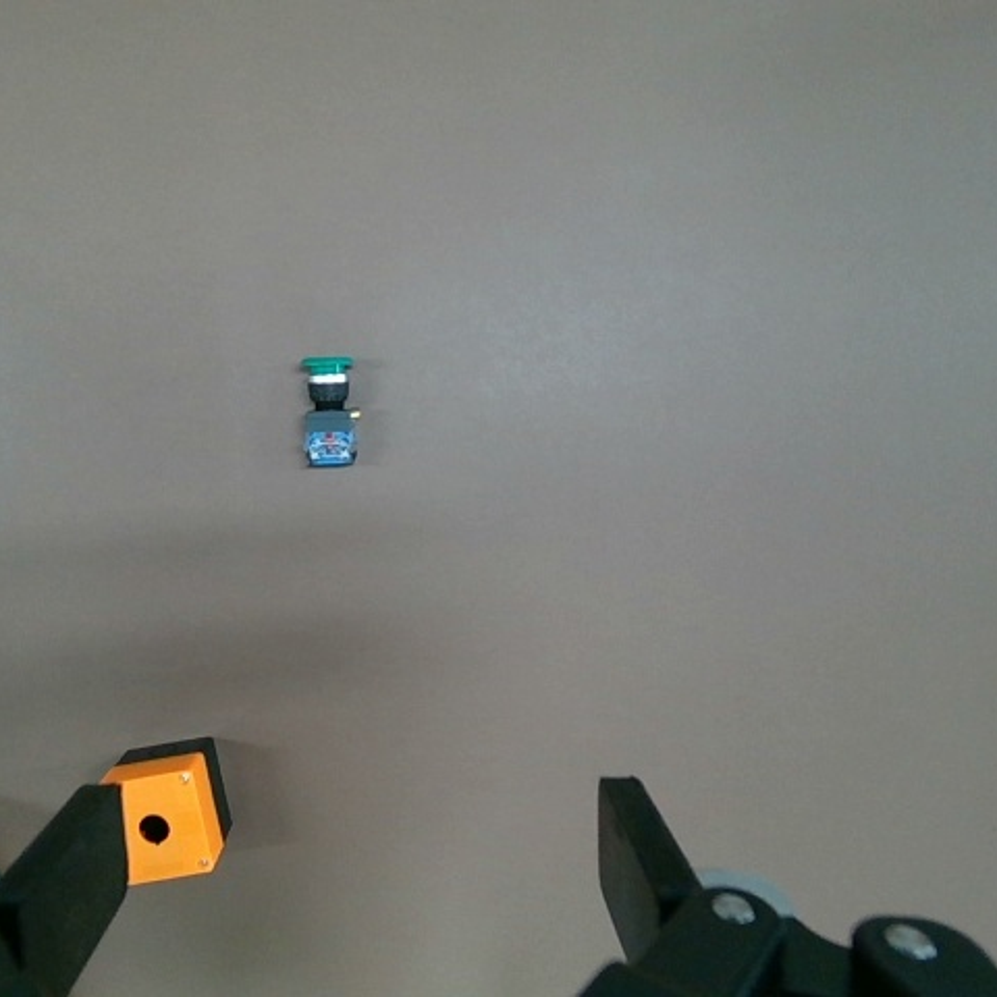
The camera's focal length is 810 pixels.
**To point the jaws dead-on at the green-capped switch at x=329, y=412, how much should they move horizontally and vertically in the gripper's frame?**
Move the gripper 4.8 centimetres to the left and 7.5 centimetres up.

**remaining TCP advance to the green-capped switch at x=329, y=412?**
That'd be 43.1 centimetres.

